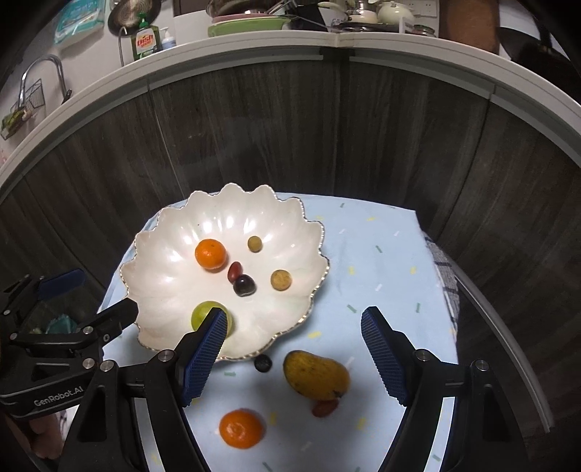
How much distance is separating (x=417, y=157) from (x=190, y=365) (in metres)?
0.46

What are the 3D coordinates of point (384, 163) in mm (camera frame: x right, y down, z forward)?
(206, -197, 454)

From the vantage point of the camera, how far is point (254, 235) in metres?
0.35

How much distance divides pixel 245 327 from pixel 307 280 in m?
0.10

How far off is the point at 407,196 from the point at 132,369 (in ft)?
1.65

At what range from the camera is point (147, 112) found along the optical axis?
31.6 cm

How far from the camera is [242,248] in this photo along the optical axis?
1.124 feet

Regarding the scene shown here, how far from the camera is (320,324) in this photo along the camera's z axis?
266 millimetres

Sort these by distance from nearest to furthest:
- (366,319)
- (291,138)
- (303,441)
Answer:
(366,319), (303,441), (291,138)

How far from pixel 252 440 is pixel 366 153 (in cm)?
58.3

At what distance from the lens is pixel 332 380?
0.19 meters

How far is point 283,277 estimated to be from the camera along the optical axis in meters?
0.28

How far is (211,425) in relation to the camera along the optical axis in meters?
0.18

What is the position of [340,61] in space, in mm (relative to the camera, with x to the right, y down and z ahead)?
(116, -463, 396)

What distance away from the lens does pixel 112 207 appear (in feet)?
1.33

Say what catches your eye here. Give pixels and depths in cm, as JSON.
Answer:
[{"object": "small red fruit", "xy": [324, 408], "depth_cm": 18.8}, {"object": "small dark berry", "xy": [262, 362], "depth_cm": 22.8}, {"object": "yellow-brown mango", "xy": [315, 374], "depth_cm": 19.7}, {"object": "dark plum", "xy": [244, 284], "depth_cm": 27.7}, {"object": "pale blue speckled cloth", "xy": [381, 261], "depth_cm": 32.0}, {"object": "orange tangerine", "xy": [211, 254], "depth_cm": 29.4}]

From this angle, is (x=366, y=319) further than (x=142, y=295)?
No

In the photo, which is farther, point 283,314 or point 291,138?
point 291,138
